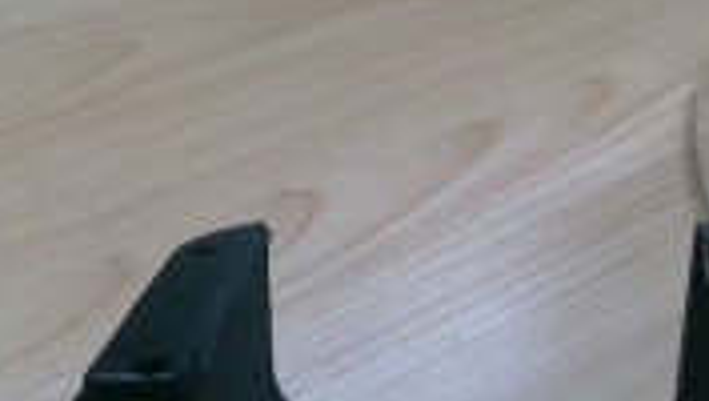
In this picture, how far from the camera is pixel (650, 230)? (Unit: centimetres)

About 19.6 centimetres

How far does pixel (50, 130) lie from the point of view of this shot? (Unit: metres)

About 0.202 metres

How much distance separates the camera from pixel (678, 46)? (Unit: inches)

About 9.3 inches

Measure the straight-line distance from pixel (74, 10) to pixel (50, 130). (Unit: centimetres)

About 4.1 centimetres

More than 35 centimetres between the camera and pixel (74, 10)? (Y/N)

N

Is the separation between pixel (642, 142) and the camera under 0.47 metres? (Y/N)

Y

